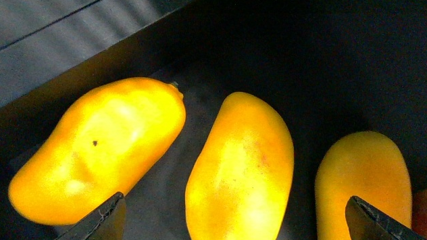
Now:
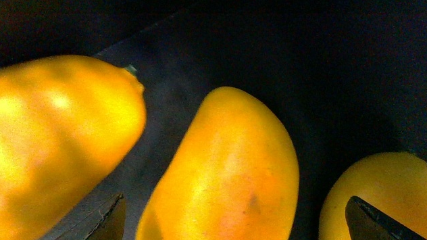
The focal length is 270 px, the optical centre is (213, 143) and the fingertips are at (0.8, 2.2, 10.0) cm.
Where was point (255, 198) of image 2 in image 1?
[265, 156]
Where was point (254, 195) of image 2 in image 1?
[264, 155]
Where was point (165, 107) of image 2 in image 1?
[196, 109]
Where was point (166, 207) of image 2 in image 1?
[206, 167]
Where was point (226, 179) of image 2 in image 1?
[245, 145]
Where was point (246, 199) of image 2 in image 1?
[259, 157]
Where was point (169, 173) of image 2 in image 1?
[206, 147]
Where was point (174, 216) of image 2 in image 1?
[212, 172]
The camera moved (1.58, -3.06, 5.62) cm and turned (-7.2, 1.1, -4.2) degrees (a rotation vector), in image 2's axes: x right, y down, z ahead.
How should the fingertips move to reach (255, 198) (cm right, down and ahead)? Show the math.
In image 1: (265, 156)
Lens distortion: small
With the camera's turn undone = (265, 156) rotated by (7.2, -1.1, 4.2) degrees = (260, 126)
Shift in y = 126 - 198 = -72 px
Pixels from centre = 126 - 143 = -17 px
Depth = (focal length · move down - pixels from centre · move ahead) / shift = (270 · (-3.06) - (-17) · 5.62) / (-72) = (-826.2 - (-95.54)) / (-72) = -730.66 / (-72) = 10.1 cm
Right of the camera = (x - centre x) · depth / focal length = (255 - 213) · 10.1 / 270 = 1.6 cm
Down from the camera = (y - centre y) · depth / focal length = (198 - 143) · 10.1 / 270 = 2.1 cm
Offset = (right, down, depth) - fingertips = (1.6, 2.1, 10.1) - (0.8, 2.2, 10.0) = (0.8, -0.1, 0.1) cm
If I closed now, would that point be between the fingertips? yes
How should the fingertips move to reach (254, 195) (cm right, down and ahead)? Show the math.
In image 1: (264, 155)
Lens distortion: small
With the camera's turn undone = (264, 155) rotated by (7.2, -1.1, 4.2) degrees = (259, 125)
Shift in y = 125 - 195 = -70 px
Pixels from centre = 125 - 143 = -18 px
Depth = (focal length · move down - pixels from centre · move ahead) / shift = (270 · (-3.06) - (-18) · 5.62) / (-70) = (-826.2 - (-101.16)) / (-70) = -725.04 / (-70) = 10.4 cm
Right of the camera = (x - centre x) · depth / focal length = (254 - 213) · 10.4 / 270 = 1.6 cm
Down from the camera = (y - centre y) · depth / focal length = (195 - 143) · 10.4 / 270 = 2.0 cm
Offset = (right, down, depth) - fingertips = (1.6, 2.0, 10.4) - (0.8, 2.2, 10.0) = (0.8, -0.2, 0.4) cm
If I closed now, would that point be between the fingertips? yes
